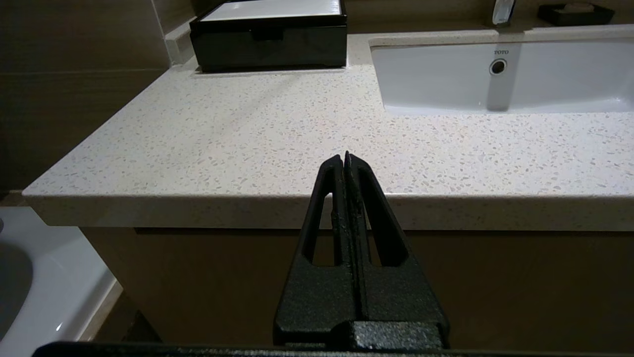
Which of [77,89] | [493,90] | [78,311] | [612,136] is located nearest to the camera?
[612,136]

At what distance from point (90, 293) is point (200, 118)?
32.8 centimetres

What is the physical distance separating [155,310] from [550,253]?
0.426m

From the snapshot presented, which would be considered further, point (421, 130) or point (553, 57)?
point (553, 57)

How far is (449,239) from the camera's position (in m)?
0.273

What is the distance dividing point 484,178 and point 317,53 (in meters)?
0.294

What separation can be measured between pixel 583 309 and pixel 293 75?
1.427 feet

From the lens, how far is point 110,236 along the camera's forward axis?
0.303 m

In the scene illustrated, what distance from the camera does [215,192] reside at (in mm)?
259

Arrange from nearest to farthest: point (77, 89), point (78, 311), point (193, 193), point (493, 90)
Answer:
point (193, 193)
point (78, 311)
point (77, 89)
point (493, 90)

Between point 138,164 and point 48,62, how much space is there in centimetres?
38.7

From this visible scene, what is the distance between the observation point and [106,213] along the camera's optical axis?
0.908 ft

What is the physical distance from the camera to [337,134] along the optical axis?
318 mm

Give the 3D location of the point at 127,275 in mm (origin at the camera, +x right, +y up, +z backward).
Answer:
(-206, -100, -344)

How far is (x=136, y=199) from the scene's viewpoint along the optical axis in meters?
0.265

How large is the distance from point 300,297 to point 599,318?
42.4cm

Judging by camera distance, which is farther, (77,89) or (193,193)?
(77,89)

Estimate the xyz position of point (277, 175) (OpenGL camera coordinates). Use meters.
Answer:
(-0.034, 0.006, -0.271)

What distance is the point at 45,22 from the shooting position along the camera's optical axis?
0.473 meters

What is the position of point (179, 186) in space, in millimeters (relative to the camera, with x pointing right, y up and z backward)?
(-115, -3, -267)

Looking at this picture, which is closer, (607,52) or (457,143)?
(457,143)

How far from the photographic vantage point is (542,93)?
61.7 cm

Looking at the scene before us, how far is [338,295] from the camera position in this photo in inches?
2.98
